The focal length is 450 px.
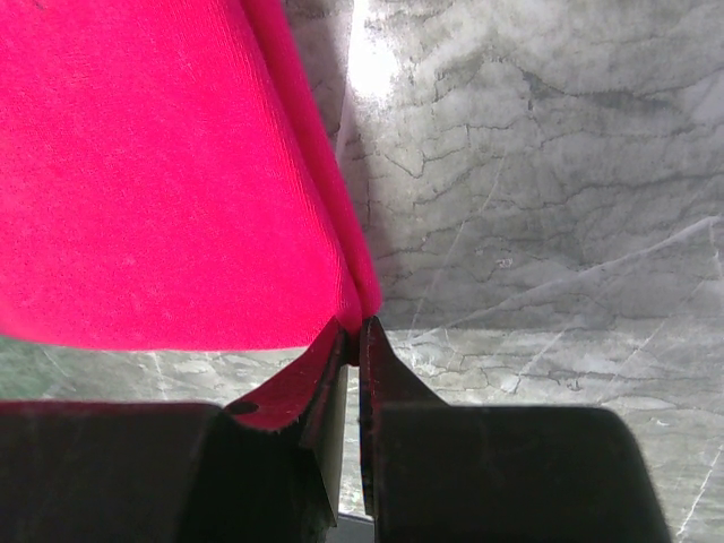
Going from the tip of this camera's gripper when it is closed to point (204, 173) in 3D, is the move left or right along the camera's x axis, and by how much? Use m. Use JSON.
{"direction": "left", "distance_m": 0.037}

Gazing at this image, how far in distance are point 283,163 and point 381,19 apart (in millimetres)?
38

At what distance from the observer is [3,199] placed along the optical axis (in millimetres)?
138

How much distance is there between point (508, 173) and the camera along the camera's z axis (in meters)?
0.101

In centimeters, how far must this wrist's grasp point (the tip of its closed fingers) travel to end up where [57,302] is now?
12.1

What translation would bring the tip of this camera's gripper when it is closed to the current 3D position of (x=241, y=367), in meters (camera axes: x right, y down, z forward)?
(-0.053, 0.025, 0.050)

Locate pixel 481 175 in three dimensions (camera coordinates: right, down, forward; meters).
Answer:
(0.025, -0.022, 0.103)

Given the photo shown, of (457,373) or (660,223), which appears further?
(457,373)

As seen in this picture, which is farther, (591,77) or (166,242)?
(166,242)

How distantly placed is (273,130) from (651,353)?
0.121 m

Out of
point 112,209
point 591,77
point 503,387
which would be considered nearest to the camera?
point 591,77

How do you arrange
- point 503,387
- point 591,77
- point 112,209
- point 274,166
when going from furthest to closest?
point 503,387 > point 112,209 > point 274,166 > point 591,77

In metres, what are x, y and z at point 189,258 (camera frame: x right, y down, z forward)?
(-0.056, -0.003, 0.137)

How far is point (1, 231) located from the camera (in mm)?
150

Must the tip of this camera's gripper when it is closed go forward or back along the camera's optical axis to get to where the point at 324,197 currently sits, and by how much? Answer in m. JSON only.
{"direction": "back", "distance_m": 0.038}

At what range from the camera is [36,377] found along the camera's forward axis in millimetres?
283

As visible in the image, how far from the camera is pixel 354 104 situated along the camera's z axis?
0.323 feet

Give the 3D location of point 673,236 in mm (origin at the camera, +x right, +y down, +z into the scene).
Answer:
(69, -7, 101)

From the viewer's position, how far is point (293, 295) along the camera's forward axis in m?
0.138

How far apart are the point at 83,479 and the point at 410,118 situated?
8.7 cm

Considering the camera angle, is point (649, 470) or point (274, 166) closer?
point (274, 166)

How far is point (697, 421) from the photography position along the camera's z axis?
0.145m

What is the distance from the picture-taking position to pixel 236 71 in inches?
3.63

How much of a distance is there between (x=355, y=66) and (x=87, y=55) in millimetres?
61

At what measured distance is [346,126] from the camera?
0.103m

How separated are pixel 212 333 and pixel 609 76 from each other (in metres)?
0.142
